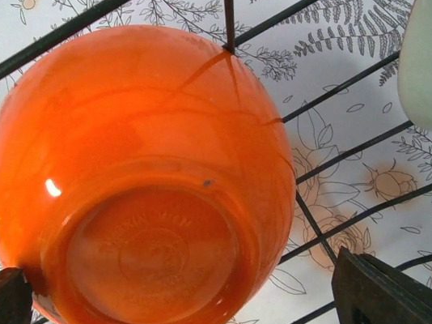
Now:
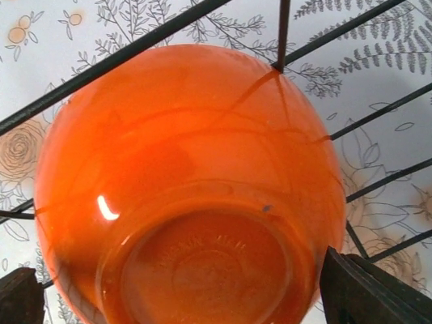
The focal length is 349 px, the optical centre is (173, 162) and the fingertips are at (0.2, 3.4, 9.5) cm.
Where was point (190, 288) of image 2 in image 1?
[137, 268]
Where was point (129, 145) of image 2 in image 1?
[78, 123]
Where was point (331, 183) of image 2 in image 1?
[280, 163]
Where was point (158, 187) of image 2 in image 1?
[104, 163]
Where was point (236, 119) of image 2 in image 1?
[186, 99]
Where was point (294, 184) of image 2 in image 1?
[244, 164]
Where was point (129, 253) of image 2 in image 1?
[72, 232]
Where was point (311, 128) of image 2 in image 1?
[261, 109]
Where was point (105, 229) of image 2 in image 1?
[48, 208]
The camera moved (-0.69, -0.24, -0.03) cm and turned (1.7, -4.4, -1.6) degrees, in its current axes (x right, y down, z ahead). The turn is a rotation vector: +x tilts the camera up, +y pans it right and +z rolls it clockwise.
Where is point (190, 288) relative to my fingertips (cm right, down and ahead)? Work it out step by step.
In image 1: (137, 268)
Lens distortion: small
With the camera's turn undone = (137, 268) rotated by (-1.7, 4.4, 1.6) degrees = (161, 278)
Shift in x = 161 - 190 = -29 px
Pixels from centre = 161 - 173 = -12 px
Depth = (focal length * move right - pixels from centre * move ahead) / shift = (349 * (-0.69) - (-12) * (-0.03)) / (-29) = (-240.81 - 0.36) / (-29) = -241.17 / (-29) = 8.3 cm
Right of the camera = (x - centre x) * depth / focal length = (190 - 173) * 8.3 / 349 = 0.4 cm
Down from the camera = (y - centre y) * depth / focal length = (288 - 162) * 8.3 / 349 = 3.0 cm
Offset = (right, down, depth) - fingertips = (0.4, 3.0, 8.3) - (0.2, 3.4, 9.5) = (0.2, -0.4, -1.2) cm
Would the fingertips close on that exact spot? yes
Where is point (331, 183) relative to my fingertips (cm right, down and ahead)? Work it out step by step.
In image 1: (280, 163)
Lens distortion: small
With the camera's turn undone = (280, 163) rotated by (-1.7, 4.4, 1.6) degrees = (310, 177)
Shift in x = 310 - 331 = -21 px
Pixels from centre = 310 - 173 = 137 px
Depth = (focal length * move right - pixels from centre * move ahead) / shift = (349 * (-0.69) - 137 * (-0.03)) / (-21) = (-240.81 - (-4.11)) / (-21) = -236.7 / (-21) = 11.3 cm
Right of the camera = (x - centre x) * depth / focal length = (331 - 173) * 11.3 / 349 = 5.1 cm
Down from the camera = (y - centre y) * depth / focal length = (183 - 162) * 11.3 / 349 = 0.7 cm
Offset = (right, down, depth) - fingertips = (5.1, 0.7, 11.3) - (0.2, 3.4, 9.5) = (4.9, -2.7, 1.8) cm
Would the fingertips close on that exact spot? no
